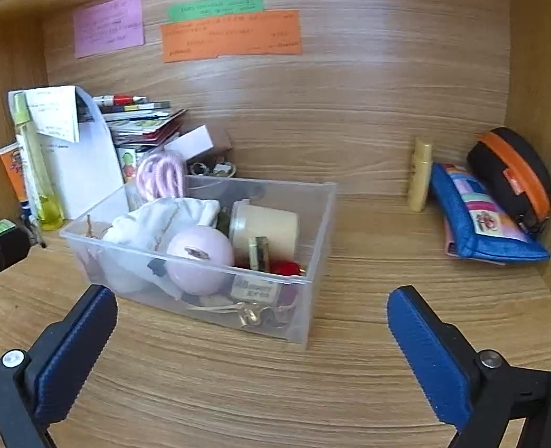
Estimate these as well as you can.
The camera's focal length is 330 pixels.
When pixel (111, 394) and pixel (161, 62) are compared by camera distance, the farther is pixel (161, 62).
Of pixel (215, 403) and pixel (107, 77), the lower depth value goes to pixel (215, 403).
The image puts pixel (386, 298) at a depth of 304 mm.
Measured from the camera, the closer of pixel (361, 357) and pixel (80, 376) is pixel (80, 376).
